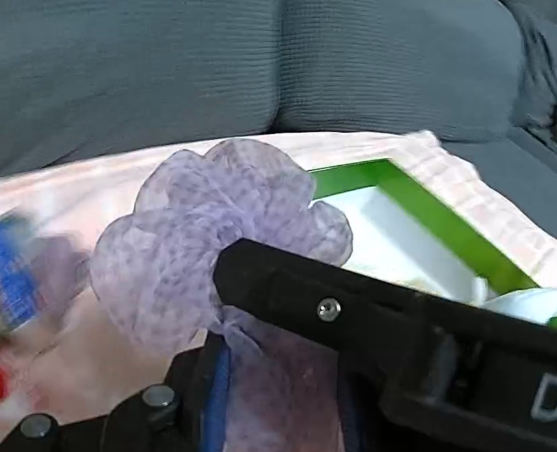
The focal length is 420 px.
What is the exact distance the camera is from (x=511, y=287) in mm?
323

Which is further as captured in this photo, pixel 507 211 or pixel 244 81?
pixel 507 211

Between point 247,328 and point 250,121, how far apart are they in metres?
0.411

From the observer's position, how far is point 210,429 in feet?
0.244

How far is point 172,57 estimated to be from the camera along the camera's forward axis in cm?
37.5

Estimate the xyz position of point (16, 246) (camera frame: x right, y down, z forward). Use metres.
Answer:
(-0.164, 0.014, 0.221)

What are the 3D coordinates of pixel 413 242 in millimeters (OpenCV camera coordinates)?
(133, 16, 392)

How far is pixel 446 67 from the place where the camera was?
2.068 ft

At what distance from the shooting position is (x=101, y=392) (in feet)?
0.736

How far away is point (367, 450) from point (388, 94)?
586mm

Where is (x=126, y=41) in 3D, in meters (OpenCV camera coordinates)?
(-0.141, -0.168, 0.335)

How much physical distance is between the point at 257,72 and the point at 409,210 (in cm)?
23.8

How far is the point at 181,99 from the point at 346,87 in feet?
0.804

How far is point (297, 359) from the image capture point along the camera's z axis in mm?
106

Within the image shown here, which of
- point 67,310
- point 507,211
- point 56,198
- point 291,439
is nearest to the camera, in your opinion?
point 291,439

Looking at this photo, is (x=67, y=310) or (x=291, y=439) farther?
(x=67, y=310)

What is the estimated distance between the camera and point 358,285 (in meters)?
0.085

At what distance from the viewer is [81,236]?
0.311m

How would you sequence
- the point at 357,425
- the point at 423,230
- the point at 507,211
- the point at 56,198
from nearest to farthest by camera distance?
the point at 357,425, the point at 56,198, the point at 423,230, the point at 507,211

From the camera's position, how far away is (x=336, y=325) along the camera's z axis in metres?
0.076

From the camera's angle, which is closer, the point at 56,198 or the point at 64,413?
the point at 64,413

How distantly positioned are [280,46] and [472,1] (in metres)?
0.462

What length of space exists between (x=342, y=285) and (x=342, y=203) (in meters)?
0.306
